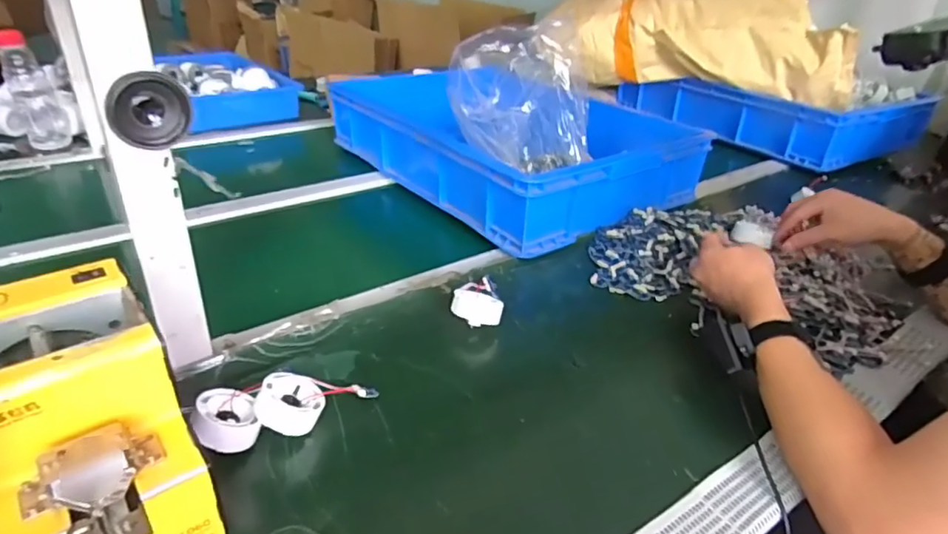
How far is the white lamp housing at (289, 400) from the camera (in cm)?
48.8
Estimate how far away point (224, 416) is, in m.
0.452
